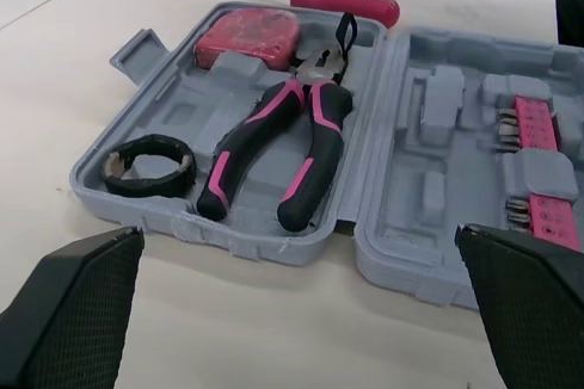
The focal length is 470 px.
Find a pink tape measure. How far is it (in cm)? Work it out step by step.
Position in the image: (246, 37)
Opposite edges: (201, 37), (298, 40)
Size in pixels = sqrt((298 - 201)^2 + (40 - 37)^2) = 97 px
True size: about 6.0 cm
Distance from the camera = focal length * true size / size in pixels = 470 * 6.0 / 97 = 29.1 cm
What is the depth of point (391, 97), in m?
0.246
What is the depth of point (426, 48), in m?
0.298
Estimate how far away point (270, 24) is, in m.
0.299
